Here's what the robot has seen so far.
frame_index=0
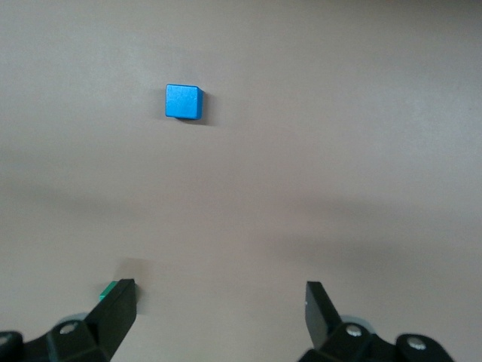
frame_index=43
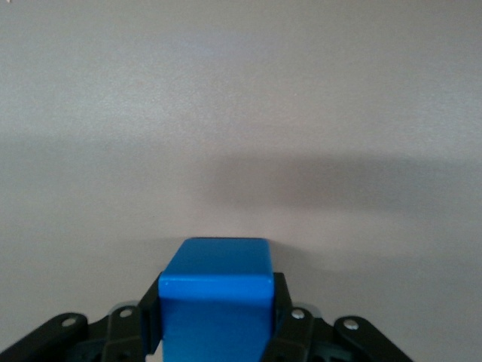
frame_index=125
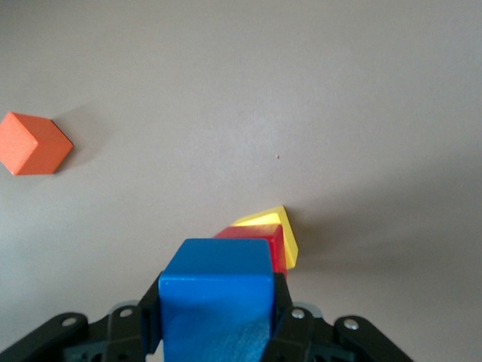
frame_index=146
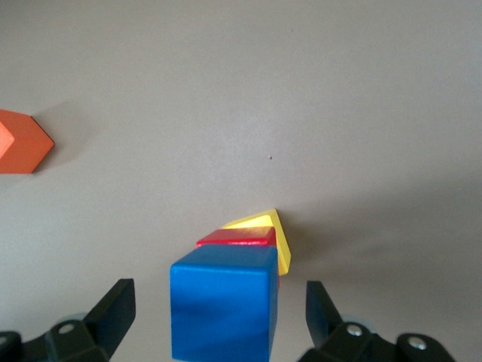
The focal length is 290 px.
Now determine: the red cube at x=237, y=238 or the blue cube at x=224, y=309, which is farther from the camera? red cube
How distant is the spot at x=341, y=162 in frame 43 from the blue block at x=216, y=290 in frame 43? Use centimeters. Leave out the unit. 9.3
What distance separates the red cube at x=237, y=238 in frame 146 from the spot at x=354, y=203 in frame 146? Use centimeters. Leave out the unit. 12.9
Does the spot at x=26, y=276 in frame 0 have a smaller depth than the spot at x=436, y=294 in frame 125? No
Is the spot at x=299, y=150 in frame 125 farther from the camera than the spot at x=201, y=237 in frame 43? Yes
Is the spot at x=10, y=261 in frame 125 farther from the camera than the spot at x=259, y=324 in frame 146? Yes
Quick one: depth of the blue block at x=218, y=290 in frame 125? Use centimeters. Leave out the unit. 12.6
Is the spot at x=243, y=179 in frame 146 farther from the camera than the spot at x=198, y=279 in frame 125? Yes
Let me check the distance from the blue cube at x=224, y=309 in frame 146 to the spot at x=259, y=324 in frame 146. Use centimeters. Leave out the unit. 1.8
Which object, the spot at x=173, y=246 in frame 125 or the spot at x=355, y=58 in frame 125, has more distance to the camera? spot at x=173, y=246 in frame 125
